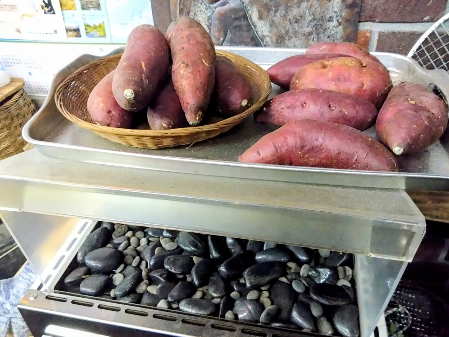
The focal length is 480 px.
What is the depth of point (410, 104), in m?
0.570
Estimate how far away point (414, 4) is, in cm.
79.0
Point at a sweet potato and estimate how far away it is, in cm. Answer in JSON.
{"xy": [320, 147], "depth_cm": 53.6}
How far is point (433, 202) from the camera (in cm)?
73.3
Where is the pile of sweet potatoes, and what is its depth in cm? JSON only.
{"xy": [169, 81], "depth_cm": 62.5}
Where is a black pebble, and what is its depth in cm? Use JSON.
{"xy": [94, 284], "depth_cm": 66.0}
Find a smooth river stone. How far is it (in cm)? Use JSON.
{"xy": [329, 295], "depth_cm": 63.0}
